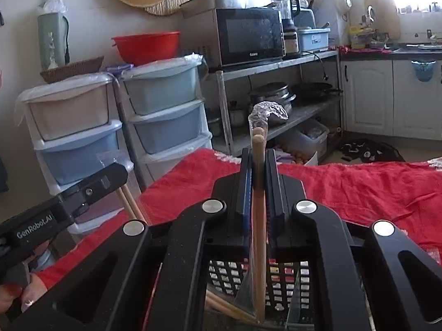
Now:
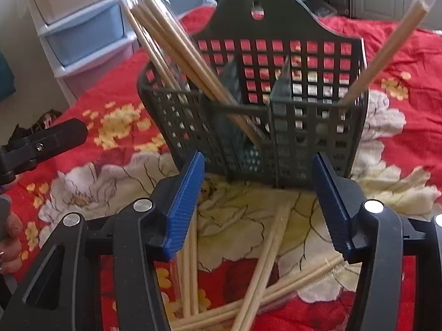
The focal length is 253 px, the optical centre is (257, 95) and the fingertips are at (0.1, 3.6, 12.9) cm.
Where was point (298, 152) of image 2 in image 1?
[307, 328]
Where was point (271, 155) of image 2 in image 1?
out of view
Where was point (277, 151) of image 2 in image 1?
out of view
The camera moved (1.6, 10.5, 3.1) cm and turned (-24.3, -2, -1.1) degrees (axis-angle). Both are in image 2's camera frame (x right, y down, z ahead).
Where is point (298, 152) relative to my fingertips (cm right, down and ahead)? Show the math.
Same point in image 1: (307, 328)
Lens distortion: too large to triangulate
Depth ≈ 18.4 cm
Right of the camera ≈ 3.0 cm
Down from the camera ≈ 4.3 cm
Offset = (right, down, depth) - fingertips = (3.0, 4.3, 18.4) - (0.1, 3.6, 12.9) = (2.9, 0.7, 5.5) cm
Would the fingertips close on that exact spot? no
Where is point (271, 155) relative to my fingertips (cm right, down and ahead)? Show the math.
Same point in image 1: out of view, so can't triangulate
Depth ≈ 19.5 cm
Right of the camera ≈ 1.1 cm
Down from the camera ≈ 4.8 cm
Offset = (right, down, depth) - fingertips = (1.1, 4.8, 19.5) - (0.1, 3.6, 12.9) = (1.0, 1.2, 6.6) cm
Would the fingertips close on that exact spot? no
